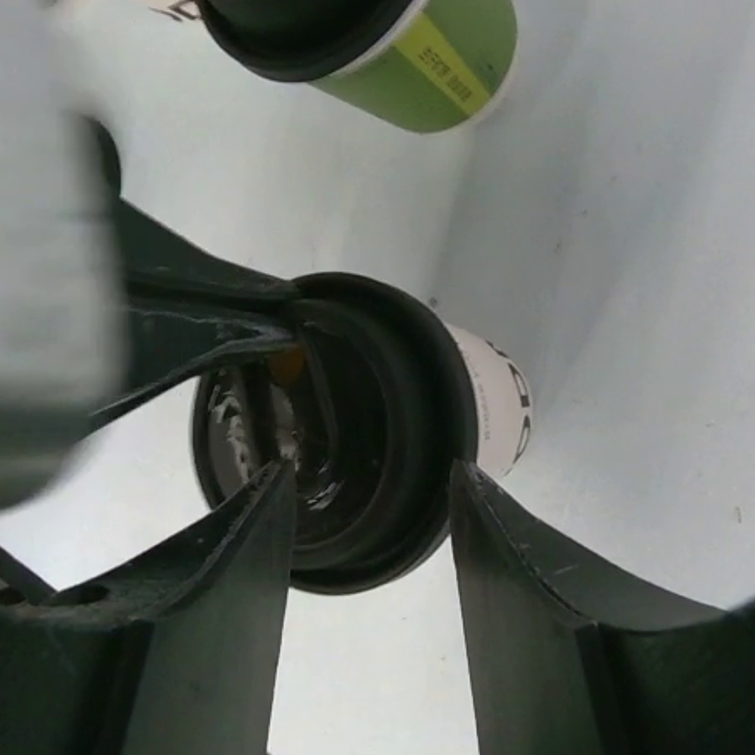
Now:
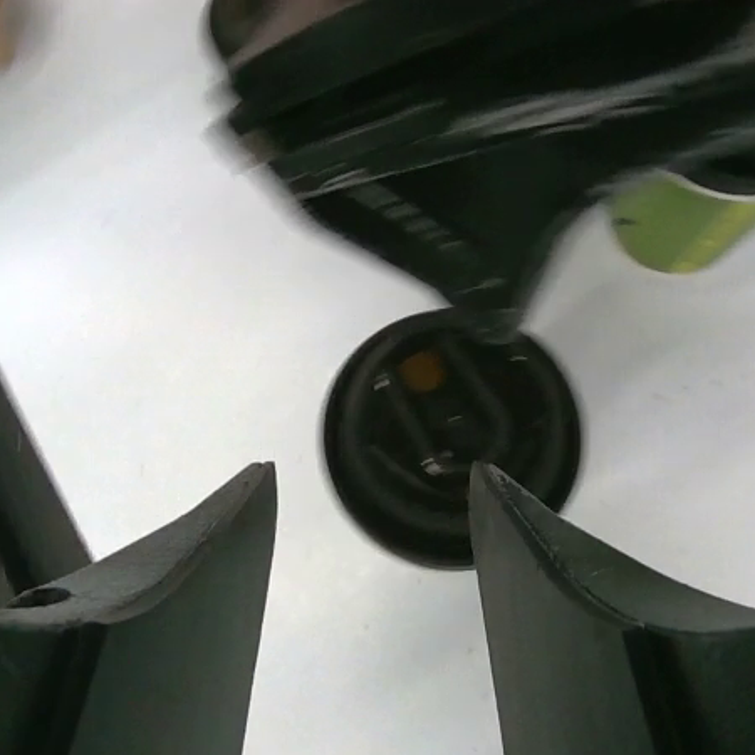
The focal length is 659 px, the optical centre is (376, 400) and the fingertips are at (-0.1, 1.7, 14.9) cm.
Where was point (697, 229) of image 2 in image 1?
[419, 80]
